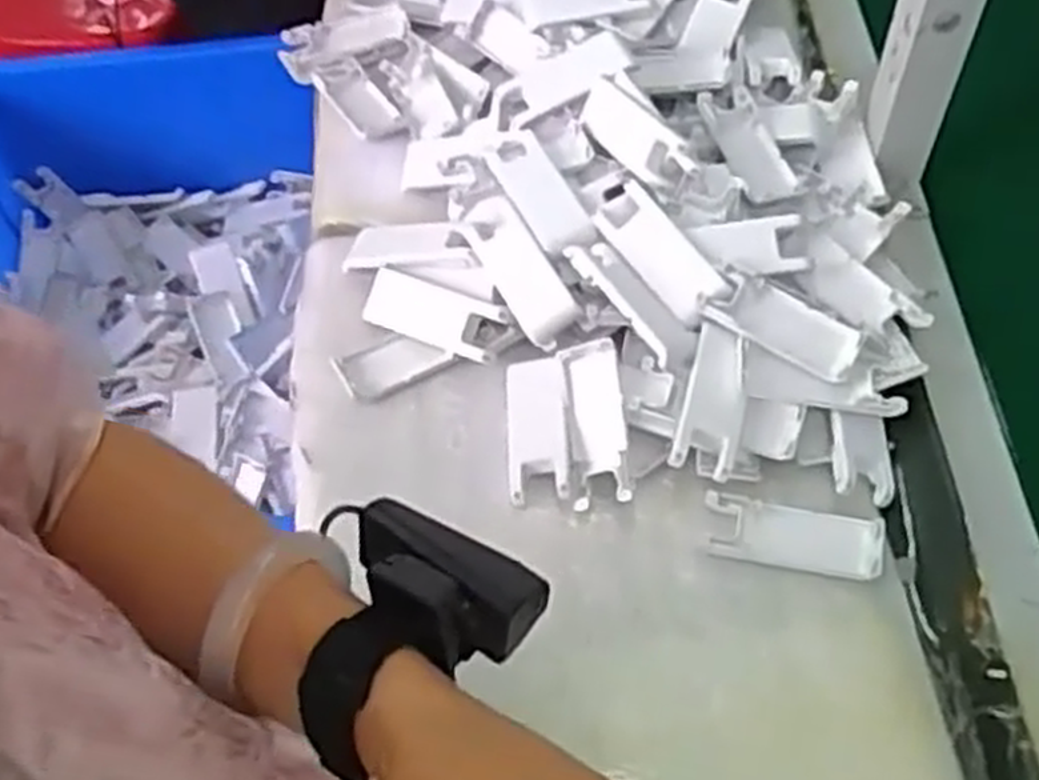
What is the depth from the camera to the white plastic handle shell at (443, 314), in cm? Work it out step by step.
Edge pixels: (373, 278), (505, 324)
Actual size parallel to the image plane ≈ 9.6 cm
Size in the image = √((505 − 373)² + (324 − 278)²) = 140 px
Focal length ≈ 1050 px
Depth = focal length × actual size ÷ size in the image = 1050 × 9.6 ÷ 140 = 72.0 cm
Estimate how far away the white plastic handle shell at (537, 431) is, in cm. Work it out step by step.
Edge pixels: (518, 363), (523, 506)
Actual size parallel to the image plane ≈ 9.2 cm
Size in the image = √((523 − 518)² + (506 − 363)²) = 143 px
Depth = focal length × actual size ÷ size in the image = 1050 × 9.2 ÷ 143 = 67.6 cm
